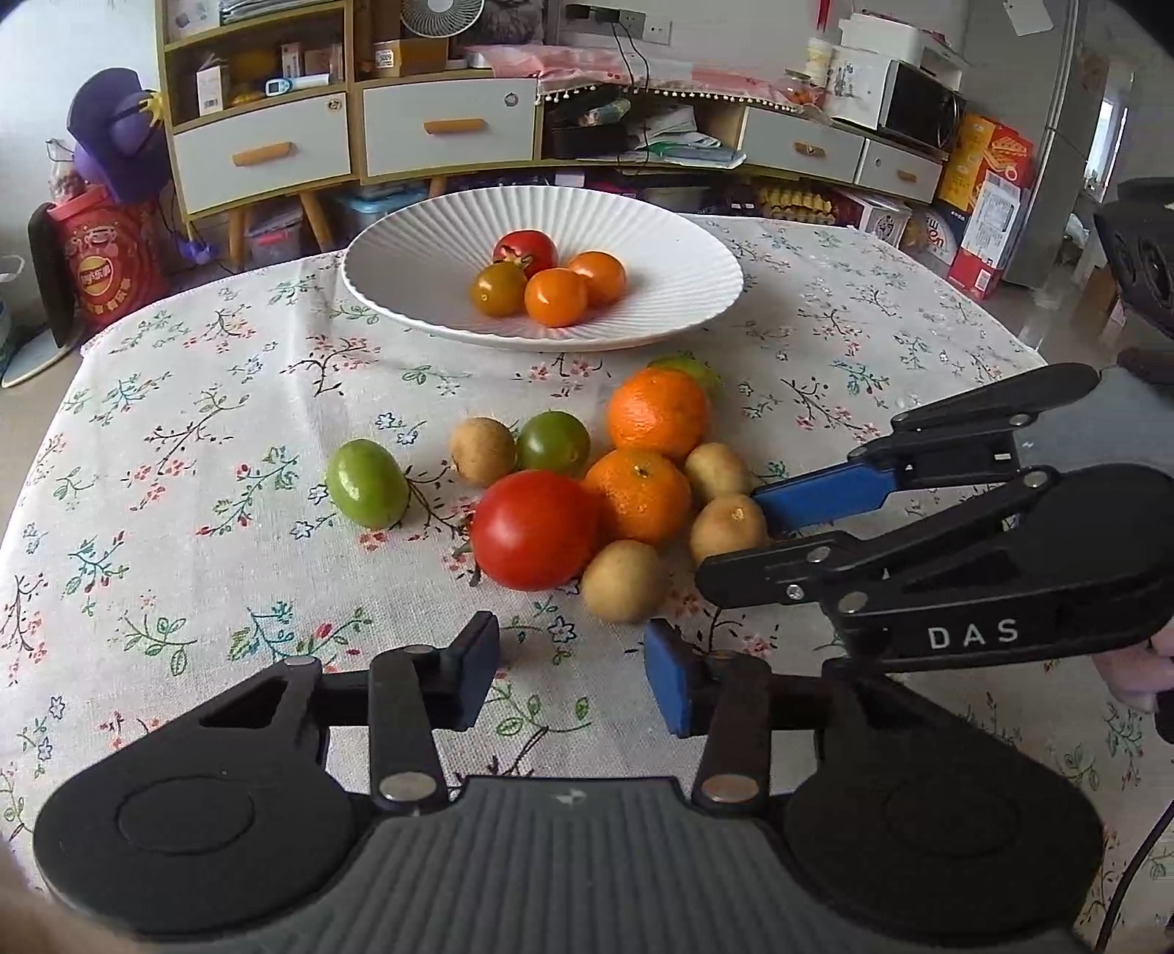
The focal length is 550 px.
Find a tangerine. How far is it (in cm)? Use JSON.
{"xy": [646, 494], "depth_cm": 17.1}
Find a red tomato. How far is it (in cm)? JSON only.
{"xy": [532, 531], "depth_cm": 15.5}
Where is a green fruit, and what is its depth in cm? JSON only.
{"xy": [365, 478], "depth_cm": 17.4}
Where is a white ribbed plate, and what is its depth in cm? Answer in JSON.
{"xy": [409, 266], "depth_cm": 26.5}
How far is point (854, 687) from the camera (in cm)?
8.3
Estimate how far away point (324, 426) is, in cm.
21.7
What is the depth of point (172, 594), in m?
0.158
